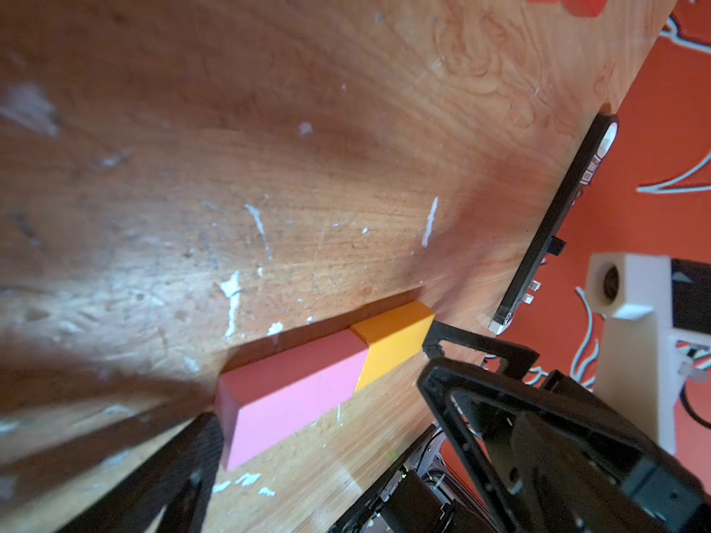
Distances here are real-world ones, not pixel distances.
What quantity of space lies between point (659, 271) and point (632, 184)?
0.39 meters

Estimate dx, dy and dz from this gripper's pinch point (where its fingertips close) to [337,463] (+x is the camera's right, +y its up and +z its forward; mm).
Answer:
(-16, -85, 124)

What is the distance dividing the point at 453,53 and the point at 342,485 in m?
0.29

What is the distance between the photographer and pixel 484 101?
13.4cm

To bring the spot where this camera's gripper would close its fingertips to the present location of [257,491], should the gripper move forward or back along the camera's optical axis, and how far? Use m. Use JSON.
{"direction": "forward", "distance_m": 0.056}

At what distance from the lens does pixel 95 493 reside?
0.09 meters

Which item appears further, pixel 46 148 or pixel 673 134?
pixel 673 134

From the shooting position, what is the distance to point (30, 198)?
51 millimetres

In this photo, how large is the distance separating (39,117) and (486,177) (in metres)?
0.18

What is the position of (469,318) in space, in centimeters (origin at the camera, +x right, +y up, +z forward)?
(12.1, -5.0, 31.2)

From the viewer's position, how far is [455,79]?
112 mm

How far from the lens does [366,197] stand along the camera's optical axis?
0.356 ft

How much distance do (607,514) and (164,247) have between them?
0.346 ft

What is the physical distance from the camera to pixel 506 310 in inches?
15.22

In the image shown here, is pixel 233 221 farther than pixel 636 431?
No

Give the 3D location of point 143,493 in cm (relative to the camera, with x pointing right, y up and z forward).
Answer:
(-4.7, -4.7, 6.9)

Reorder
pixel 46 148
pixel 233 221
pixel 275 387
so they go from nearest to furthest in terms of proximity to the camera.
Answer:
pixel 46 148, pixel 233 221, pixel 275 387

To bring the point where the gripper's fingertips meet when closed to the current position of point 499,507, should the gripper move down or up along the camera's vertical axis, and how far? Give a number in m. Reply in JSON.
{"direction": "down", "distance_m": 0.059}

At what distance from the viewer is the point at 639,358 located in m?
0.15

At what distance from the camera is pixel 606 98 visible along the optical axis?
0.967ft

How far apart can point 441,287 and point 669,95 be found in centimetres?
47.7

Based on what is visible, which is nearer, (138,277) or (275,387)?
(138,277)

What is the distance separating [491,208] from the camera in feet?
0.67

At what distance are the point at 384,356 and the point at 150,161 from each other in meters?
0.12

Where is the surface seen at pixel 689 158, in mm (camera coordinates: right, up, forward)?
(453, 137, 384)

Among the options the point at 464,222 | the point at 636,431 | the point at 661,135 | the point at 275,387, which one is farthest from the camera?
the point at 661,135

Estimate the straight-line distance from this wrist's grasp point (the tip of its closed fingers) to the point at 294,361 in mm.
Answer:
34
